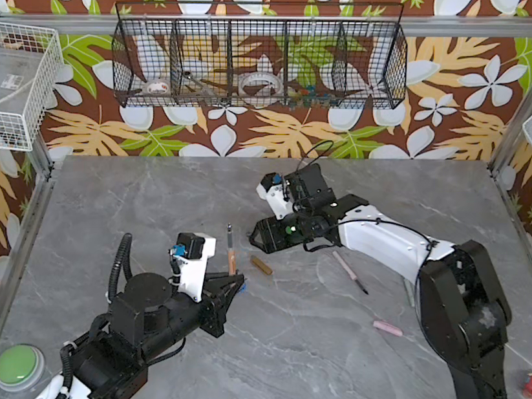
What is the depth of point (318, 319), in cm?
96.0
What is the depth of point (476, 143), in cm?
121.9
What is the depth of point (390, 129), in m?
1.19
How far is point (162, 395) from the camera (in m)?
0.87
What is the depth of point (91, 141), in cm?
121.7
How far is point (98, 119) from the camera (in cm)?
116.4
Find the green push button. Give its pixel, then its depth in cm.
(17, 364), 88.1 cm
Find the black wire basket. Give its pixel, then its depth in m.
(247, 53), 0.988 m
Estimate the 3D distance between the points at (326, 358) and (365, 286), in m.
0.18
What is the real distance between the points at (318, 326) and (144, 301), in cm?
48.7
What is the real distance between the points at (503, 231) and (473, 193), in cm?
12.3
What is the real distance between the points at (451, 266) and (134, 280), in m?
0.40
